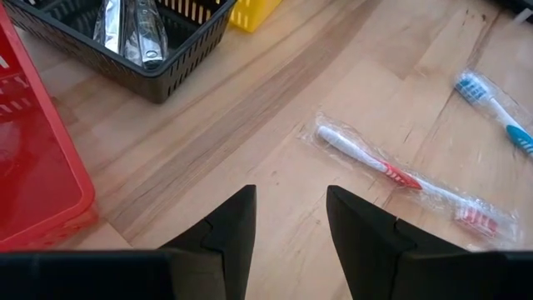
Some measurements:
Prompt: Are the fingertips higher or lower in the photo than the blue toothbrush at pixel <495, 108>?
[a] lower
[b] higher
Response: [a]

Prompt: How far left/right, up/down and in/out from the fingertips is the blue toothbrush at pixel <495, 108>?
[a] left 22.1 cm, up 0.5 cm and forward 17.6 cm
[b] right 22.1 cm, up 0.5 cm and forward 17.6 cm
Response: [b]

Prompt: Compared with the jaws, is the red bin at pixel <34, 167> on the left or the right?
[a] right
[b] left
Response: [b]

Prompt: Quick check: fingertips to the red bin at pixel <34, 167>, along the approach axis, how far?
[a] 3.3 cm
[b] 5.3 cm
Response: [b]

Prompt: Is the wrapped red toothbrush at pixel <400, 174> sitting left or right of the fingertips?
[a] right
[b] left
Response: [a]

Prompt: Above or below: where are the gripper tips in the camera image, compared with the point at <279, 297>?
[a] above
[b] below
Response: [a]

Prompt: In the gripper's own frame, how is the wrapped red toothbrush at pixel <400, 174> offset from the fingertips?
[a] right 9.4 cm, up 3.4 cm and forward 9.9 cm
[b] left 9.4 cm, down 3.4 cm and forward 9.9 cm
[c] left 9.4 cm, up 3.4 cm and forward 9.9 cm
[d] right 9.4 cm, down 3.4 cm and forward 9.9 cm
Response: [d]

